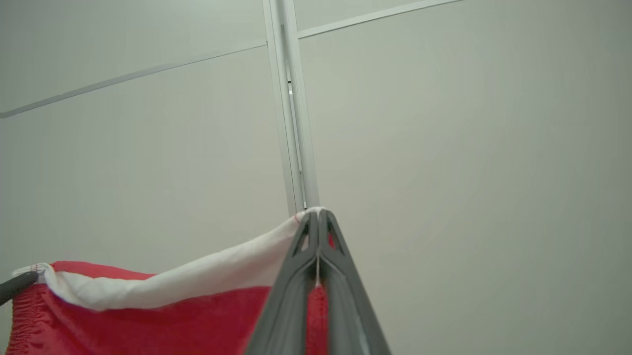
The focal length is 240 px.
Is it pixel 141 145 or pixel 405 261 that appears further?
pixel 141 145

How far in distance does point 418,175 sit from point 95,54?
853mm

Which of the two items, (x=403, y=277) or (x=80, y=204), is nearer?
(x=403, y=277)

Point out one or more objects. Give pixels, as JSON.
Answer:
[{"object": "garment", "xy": [148, 316]}]

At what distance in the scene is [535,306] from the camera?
1.506 ft

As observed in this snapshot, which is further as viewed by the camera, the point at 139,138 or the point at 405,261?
the point at 139,138

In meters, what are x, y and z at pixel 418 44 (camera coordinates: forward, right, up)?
(0.514, 0.220, 0.281)

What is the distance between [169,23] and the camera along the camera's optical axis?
0.59 meters

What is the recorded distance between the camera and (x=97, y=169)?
61.7cm

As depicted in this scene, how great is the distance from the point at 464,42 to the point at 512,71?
0.11 meters

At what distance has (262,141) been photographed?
0.56 m

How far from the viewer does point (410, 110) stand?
0.52 meters

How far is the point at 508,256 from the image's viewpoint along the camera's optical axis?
477 millimetres

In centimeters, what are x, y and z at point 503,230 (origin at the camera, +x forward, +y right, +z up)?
(48.2, 37.8, -10.6)

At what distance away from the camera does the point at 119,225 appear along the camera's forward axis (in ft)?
2.00

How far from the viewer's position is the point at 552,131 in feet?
1.54

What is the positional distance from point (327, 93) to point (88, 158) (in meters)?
0.63

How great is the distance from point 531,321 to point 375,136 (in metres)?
0.47
